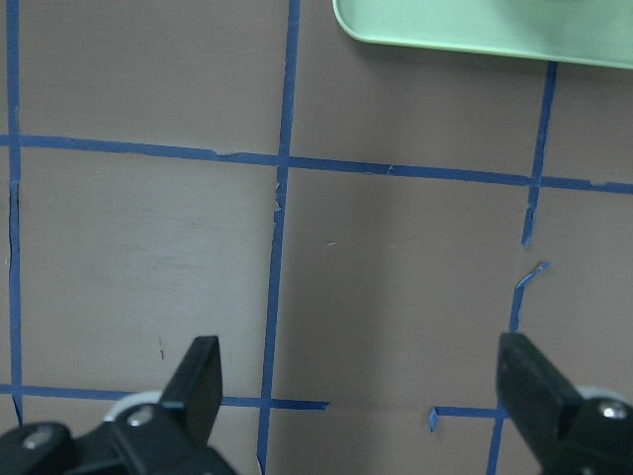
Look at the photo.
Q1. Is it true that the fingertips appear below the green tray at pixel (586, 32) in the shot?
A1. yes

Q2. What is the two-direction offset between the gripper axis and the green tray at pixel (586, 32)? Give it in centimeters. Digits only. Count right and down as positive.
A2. (22.0, -16.6)

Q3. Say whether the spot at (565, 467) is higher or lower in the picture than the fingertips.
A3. lower

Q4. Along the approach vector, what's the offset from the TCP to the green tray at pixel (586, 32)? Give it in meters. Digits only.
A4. 0.305

